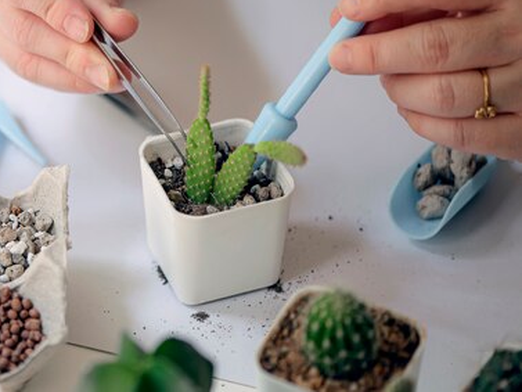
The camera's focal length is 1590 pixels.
Prompt: Quick one: depth of the succulent plant at pixel [234, 162]?
a) 55.9 inches
b) 6.7 inches
c) 27.6 inches
d) 13.6 inches
Response: c

Prompt: Estimate how far the blue plastic scoop at pixel [317, 68] lies from the white square plant pot at pixel [215, 234] in the physical scene.
a) 2.3 inches
b) 5.2 inches
c) 7.7 inches
d) 3.5 inches
Response: d

Prompt: What depth does the camera see the small round cactus at pixel [339, 335] at?
a) 24.0 inches
b) 6.0 inches
c) 15.1 inches
d) 9.5 inches
Response: a

Prompt: Where along the depth axis is the white square plant pot at pixel [215, 234], counting from the camera?
a) 27.7 inches
b) 55.5 inches
c) 13.8 inches
d) 111.1 inches
Response: a

Prompt: distance from the metal tweezers at pixel [117, 58] to the small round cactus at pixel [339, 335]?
a) 4.3 inches
b) 8.6 inches
c) 17.3 inches
d) 2.1 inches
Response: b

